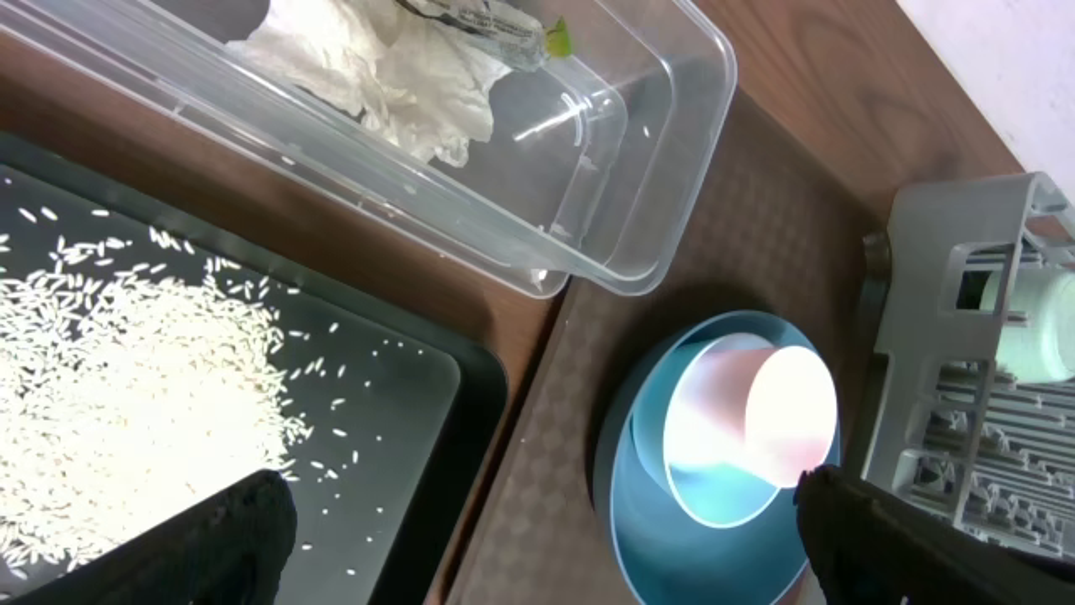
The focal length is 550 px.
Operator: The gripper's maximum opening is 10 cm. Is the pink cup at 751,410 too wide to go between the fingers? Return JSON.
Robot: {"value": false}
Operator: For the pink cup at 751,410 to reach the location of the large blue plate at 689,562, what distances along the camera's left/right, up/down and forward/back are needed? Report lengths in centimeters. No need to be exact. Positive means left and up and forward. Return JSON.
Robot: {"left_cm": 1, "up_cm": -12, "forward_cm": 10}
